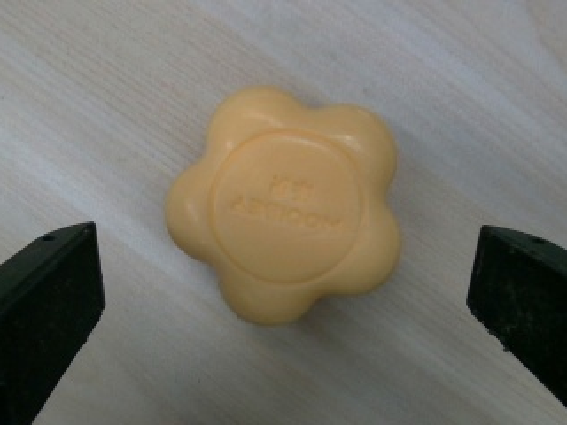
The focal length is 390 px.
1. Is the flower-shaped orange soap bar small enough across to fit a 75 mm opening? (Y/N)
Y.
